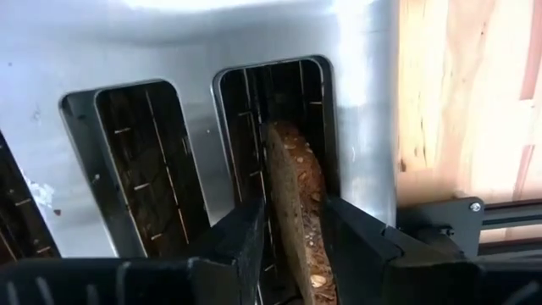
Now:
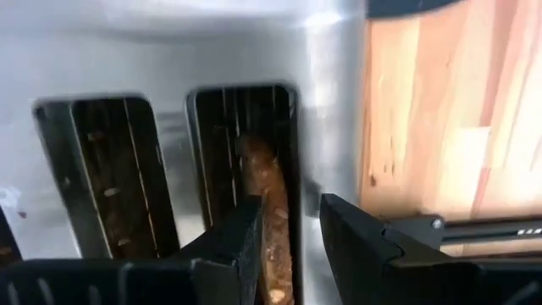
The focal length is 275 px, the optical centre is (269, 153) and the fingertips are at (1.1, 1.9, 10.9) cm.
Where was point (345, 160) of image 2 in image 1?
[382, 147]
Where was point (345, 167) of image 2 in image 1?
[382, 154]
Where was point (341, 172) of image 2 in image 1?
[380, 160]
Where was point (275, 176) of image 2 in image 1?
[310, 161]
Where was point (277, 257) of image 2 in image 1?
[316, 243]
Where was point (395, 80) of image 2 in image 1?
[424, 57]
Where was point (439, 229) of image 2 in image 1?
[478, 212]
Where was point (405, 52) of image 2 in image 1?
[434, 23]
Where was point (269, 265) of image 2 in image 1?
[308, 251]
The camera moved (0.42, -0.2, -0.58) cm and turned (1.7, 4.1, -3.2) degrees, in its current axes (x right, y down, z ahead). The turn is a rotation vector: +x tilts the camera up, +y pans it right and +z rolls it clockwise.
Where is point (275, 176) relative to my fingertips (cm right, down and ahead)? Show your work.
Match in image 1: (310, 161)
Lens distortion: small
Corrected for the turn = (310, 161) rotated by (-1.7, -4.1, 3.2) degrees = (289, 171)
Disparity in x = 289 - 275 = 14 px
Pixels from centre = 289 - 269 = 20 px
Depth = (focal length * move right - pixels from centre * move ahead) / disparity = (275 * 0.42 - 20 * (-0.58)) / 14 = (115.5 - (-11.6)) / 14 = 127.1 / 14 = 9.1 cm
Right of the camera = (x - centre x) * depth / focal length = (275 - 269) * 9.1 / 275 = 0.2 cm
Down from the camera = (y - centre y) * depth / focal length = (176 - 153) * 9.1 / 275 = 0.8 cm
From the fingertips = (right, down, depth) - fingertips = (0.2, 0.8, 9.1) - (1.1, 1.9, 10.9) = (-0.9, -1.1, -1.8) cm
Would the fingertips close on that exact spot? maybe
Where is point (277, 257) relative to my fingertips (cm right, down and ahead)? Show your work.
Match in image 1: (316, 243)
Lens distortion: small
Corrected for the turn = (316, 243) rotated by (-1.7, -4.1, 3.2) degrees = (291, 253)
Disparity in x = 291 - 277 = 14 px
Pixels from centre = 291 - 269 = 22 px
Depth = (focal length * move right - pixels from centre * move ahead) / disparity = (275 * 0.42 - 22 * (-0.58)) / 14 = (115.5 - (-12.76)) / 14 = 128.26 / 14 = 9.2 cm
Right of the camera = (x - centre x) * depth / focal length = (277 - 269) * 9.2 / 275 = 0.3 cm
Down from the camera = (y - centre y) * depth / focal length = (257 - 153) * 9.2 / 275 = 3.5 cm
From the fingertips = (right, down, depth) - fingertips = (0.3, 3.5, 9.2) - (1.1, 1.9, 10.9) = (-0.8, 1.6, -1.7) cm
Would the fingertips close on that exact spot? yes
